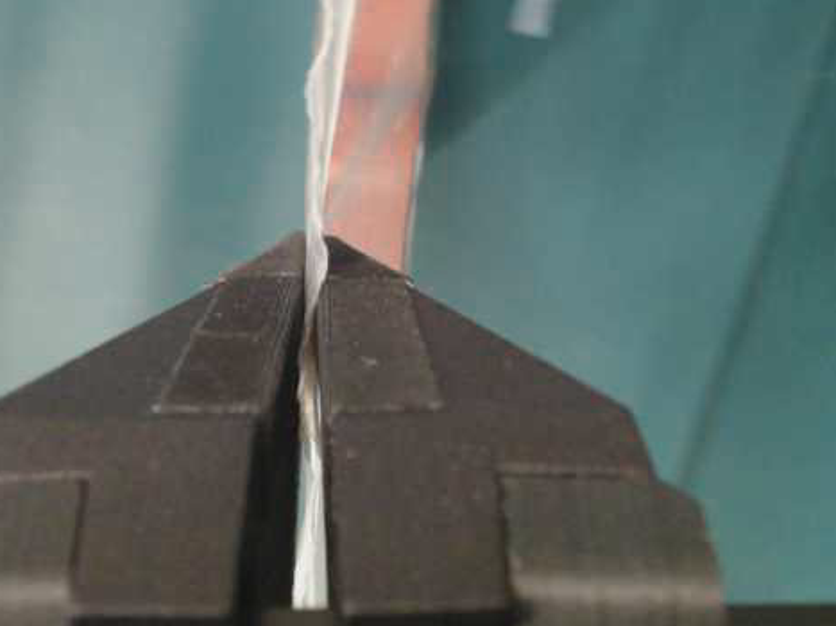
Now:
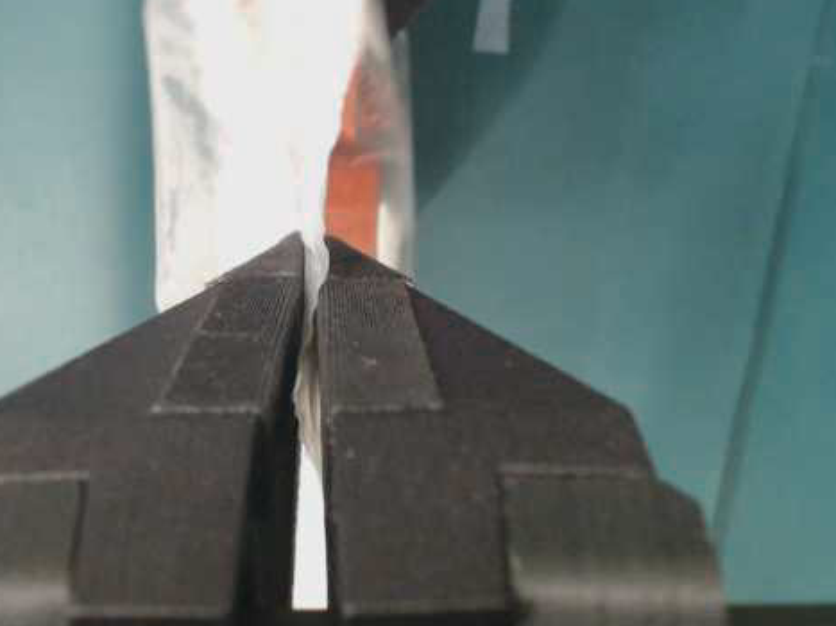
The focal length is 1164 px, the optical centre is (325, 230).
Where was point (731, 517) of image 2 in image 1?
[696, 489]
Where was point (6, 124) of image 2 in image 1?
[82, 49]
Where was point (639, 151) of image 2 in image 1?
[650, 138]
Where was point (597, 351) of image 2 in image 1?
[591, 319]
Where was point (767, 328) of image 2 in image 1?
[747, 315]
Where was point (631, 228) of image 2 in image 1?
[634, 208]
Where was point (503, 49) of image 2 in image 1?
[540, 32]
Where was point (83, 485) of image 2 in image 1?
on the gripper
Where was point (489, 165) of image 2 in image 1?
[513, 136]
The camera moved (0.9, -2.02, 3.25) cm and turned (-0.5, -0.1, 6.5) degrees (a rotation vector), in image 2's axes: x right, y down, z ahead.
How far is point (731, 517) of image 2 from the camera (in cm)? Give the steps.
Same point in image 1: (696, 489)
Lens distortion: small
Corrected for the turn = (696, 489) rotated by (0.5, 0.1, -6.5) degrees = (724, 435)
Shift in y = 435 - 517 = -82 px
Pixels from centre = 435 - 230 = 205 px
Depth = (focal length · move down - pixels from centre · move ahead) / shift = (1164 · (-2.02) - 205 · 3.25) / (-82) = (-2351.28 - 666.25) / (-82) = -3017.53 / (-82) = 36.8 cm
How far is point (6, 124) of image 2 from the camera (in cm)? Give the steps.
Same point in image 1: (82, 49)
Lens distortion: small
Corrected for the turn = (82, 49) rotated by (0.5, 0.1, -6.5) degrees = (64, 67)
Shift in x = 64 - 6 = 58 px
Pixels from centre = 64 - 325 = -261 px
Depth = (focal length · move right - pixels from centre · move ahead) / shift = (1164 · 0.9 - (-261) · 3.25) / 58 = (1047.6 - (-848.25)) / 58 = 1895.85 / 58 = 32.7 cm
